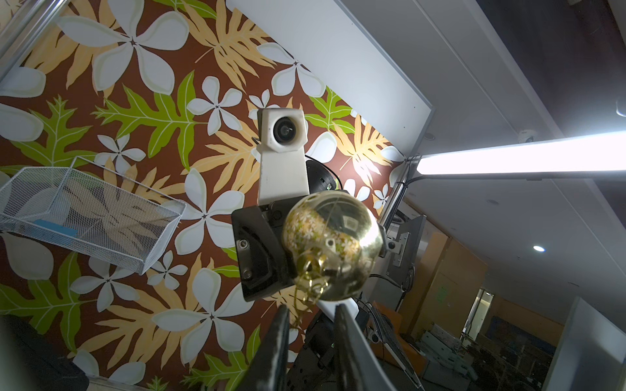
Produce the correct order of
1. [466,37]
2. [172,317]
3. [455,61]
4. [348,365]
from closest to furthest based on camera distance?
[348,365] < [172,317] < [466,37] < [455,61]

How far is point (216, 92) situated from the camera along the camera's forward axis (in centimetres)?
61.0

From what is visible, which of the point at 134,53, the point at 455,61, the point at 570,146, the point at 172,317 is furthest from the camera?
the point at 455,61

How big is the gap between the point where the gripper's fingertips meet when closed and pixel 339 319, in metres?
0.018

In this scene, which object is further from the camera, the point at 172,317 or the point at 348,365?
the point at 172,317

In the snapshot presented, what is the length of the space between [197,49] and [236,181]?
0.347 metres

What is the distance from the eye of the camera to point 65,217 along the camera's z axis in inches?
20.57

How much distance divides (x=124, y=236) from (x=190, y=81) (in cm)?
41.7

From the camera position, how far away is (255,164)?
2.140 feet

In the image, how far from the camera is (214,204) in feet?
2.044

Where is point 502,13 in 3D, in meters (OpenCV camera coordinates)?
(1.241, -1.098, 1.418)

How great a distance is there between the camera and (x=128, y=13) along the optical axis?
1.781 feet

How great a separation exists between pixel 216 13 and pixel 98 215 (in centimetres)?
58.3

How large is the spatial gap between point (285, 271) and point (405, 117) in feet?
2.987

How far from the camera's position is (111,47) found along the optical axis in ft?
1.756

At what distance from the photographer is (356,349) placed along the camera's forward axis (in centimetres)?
6.8

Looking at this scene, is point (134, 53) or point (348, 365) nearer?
point (348, 365)

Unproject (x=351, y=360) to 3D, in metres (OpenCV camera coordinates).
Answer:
(0.012, 0.047, 0.066)

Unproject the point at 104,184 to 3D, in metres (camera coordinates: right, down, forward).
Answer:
(-0.513, -0.020, 0.541)

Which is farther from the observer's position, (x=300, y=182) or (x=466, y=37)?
(x=466, y=37)

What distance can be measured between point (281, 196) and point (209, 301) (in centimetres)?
58.3

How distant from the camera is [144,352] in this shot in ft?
1.943

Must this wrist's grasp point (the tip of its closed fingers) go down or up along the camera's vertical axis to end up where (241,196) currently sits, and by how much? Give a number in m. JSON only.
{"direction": "up", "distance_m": 0.042}

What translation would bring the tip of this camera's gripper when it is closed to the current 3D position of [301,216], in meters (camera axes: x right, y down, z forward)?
(-0.006, -0.039, 0.020)

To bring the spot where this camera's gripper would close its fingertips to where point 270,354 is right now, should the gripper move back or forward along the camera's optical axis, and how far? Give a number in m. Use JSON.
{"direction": "back", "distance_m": 0.029}

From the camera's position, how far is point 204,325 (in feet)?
2.078

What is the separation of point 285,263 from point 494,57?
2.035 meters
